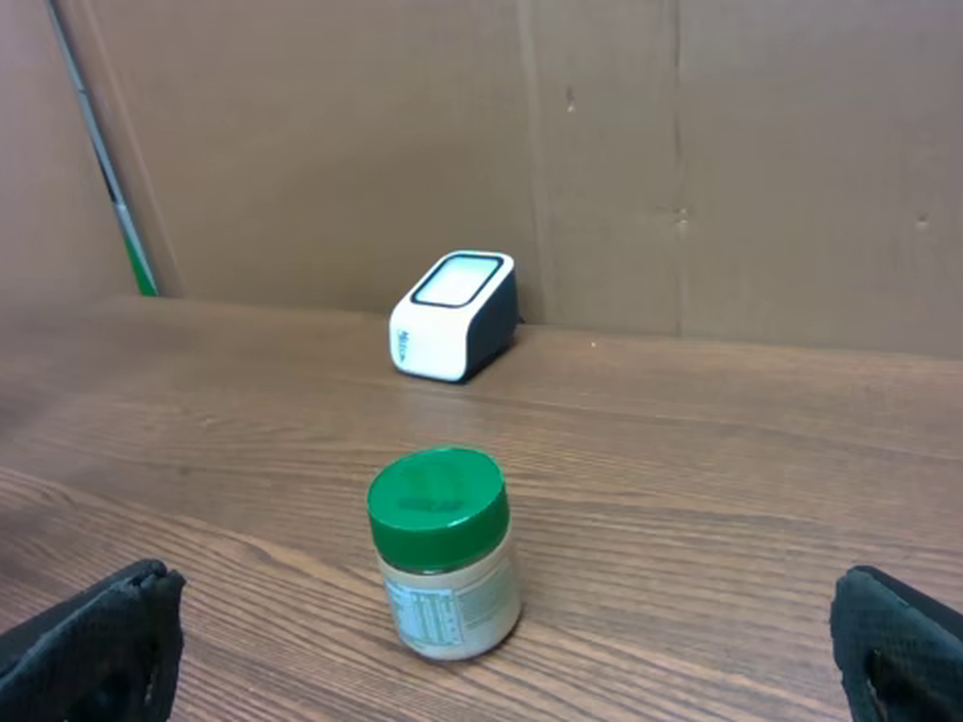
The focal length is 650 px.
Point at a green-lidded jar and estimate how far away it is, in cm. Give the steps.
Location: (436, 498)
Opposite edges: (429, 449), (463, 657)
Size in pixels = sqrt((463 - 429)^2 + (657 - 449)^2) = 211 px
Physical size ≈ 10.1 cm
Distance from the camera = focal length * physical size / size in pixels = 650 * 10.1 / 211 = 31.1 cm
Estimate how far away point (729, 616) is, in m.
0.325
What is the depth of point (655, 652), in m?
0.310
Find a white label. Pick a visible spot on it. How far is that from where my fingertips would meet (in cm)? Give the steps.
Where the fingertips would meet: pixel (520, 597), depth ≈ 9.5 cm
White label: pixel (440, 614), depth ≈ 30.0 cm
Ahead = object depth - fingertip depth = 30.0 - 9.5 = 20.5 cm
Right of the fingertips ≈ -3.8 cm
Down from the fingertips ≈ 8.4 cm
Total distance = sqrt(ahead^2 + right^2 + down^2) = sqrt(20.5^2 + (-3.8)^2 + 8.4^2) = 22.5 cm
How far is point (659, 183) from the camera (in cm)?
59.7
